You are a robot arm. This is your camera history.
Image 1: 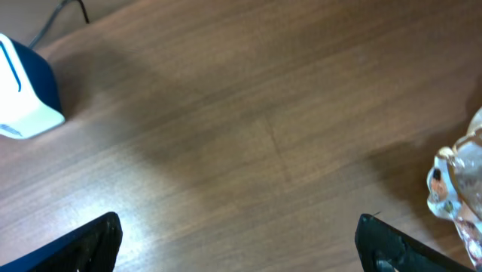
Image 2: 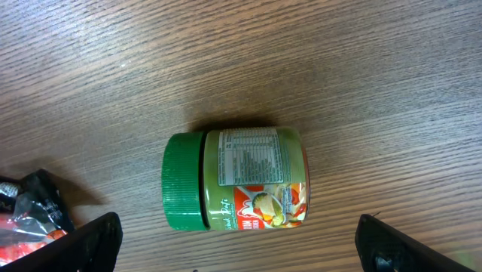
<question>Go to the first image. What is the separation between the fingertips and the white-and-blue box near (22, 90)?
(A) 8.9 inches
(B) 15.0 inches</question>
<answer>(B) 15.0 inches</answer>
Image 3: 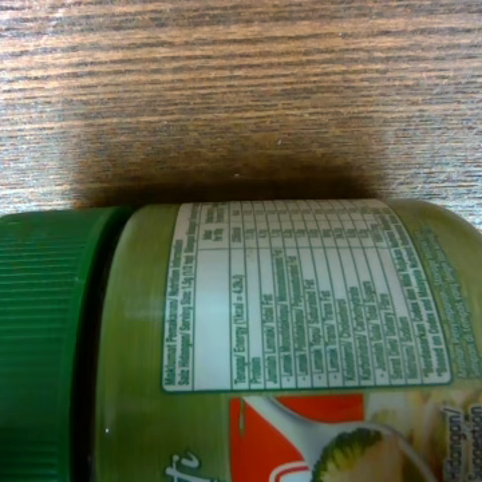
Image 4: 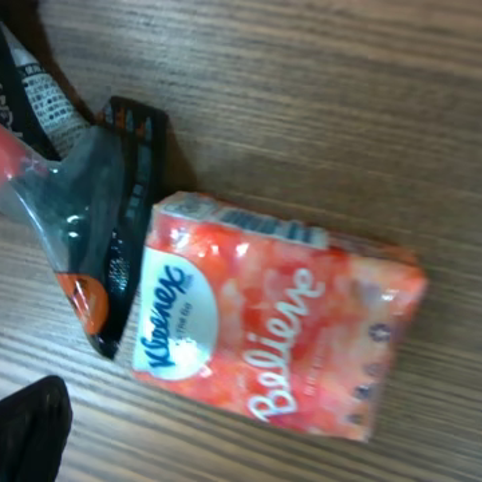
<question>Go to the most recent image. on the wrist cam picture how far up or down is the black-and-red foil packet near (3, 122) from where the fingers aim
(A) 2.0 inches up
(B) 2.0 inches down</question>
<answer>(A) 2.0 inches up</answer>
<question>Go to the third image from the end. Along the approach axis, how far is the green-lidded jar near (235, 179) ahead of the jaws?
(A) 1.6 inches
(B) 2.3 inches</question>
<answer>(A) 1.6 inches</answer>
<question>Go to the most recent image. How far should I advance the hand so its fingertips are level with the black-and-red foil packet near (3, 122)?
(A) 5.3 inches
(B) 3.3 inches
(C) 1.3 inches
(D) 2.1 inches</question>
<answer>(D) 2.1 inches</answer>
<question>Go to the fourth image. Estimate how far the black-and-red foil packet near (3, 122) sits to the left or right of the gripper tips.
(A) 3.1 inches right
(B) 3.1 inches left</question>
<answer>(B) 3.1 inches left</answer>
